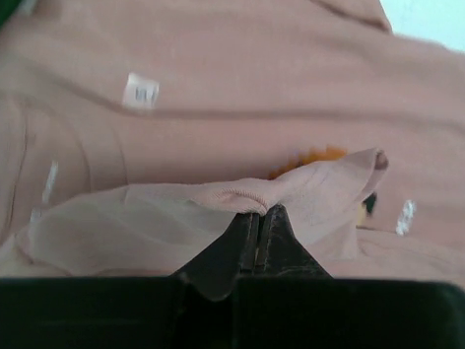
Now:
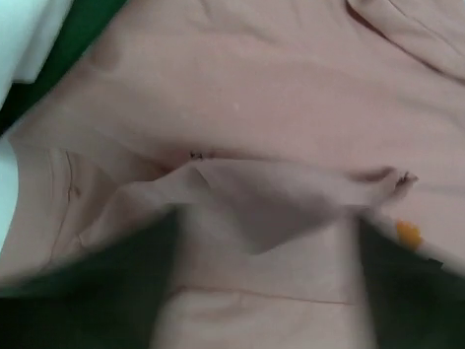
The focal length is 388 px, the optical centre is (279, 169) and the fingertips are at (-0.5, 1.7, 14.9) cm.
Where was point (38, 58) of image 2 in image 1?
out of view
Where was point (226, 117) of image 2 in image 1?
[165, 61]
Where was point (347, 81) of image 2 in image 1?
[265, 25]
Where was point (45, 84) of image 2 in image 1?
out of view
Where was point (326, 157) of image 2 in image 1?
[257, 92]
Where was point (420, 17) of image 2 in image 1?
out of view
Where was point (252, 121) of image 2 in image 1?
[188, 64]
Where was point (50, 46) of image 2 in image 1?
out of view
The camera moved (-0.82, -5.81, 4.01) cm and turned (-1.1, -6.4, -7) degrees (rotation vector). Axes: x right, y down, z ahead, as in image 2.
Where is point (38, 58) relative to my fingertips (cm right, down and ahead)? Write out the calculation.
In image 1: out of view, so can't triangulate
Depth ≈ 14.8 cm
Right of the camera = (x - centre x) × depth / focal length = (38 - 279) × 14.8 / 388 = -9.2 cm
Down from the camera = (y - centre y) × depth / focal length = (58 - 169) × 14.8 / 388 = -4.2 cm
Offset = (right, down, depth) - fingertips = (-9.2, -4.2, 14.8) - (-0.5, 1.7, 14.9) = (-8.7, -5.9, -0.1) cm
Would closing now pinch that exact spot? no
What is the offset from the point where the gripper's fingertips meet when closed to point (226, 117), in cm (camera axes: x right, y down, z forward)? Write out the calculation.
In image 1: (165, 61)
Lens distortion: small
Without the rotation = (165, 61) rotated by (1.1, 6.4, 7) degrees = (224, 45)
Disparity in y = 45 - 117 = -72 px
Pixels from centre = 45 - 169 = -124 px
Depth = (focal length × move down - pixels from centre × move ahead) / disparity = (388 × (-5.81) - (-124) × 4.01) / (-72) = (-2254.28 - (-497.24)) / (-72) = -1757.04 / (-72) = 24.4 cm
Right of the camera = (x - centre x) × depth / focal length = (226 - 279) × 24.4 / 388 = -3.3 cm
Down from the camera = (y - centre y) × depth / focal length = (117 - 169) × 24.4 / 388 = -3.3 cm
Offset = (right, down, depth) - fingertips = (-3.3, -3.3, 24.4) - (-0.5, 1.7, 14.9) = (-2.8, -5.0, 9.5) cm
Would closing now pinch that exact spot? no
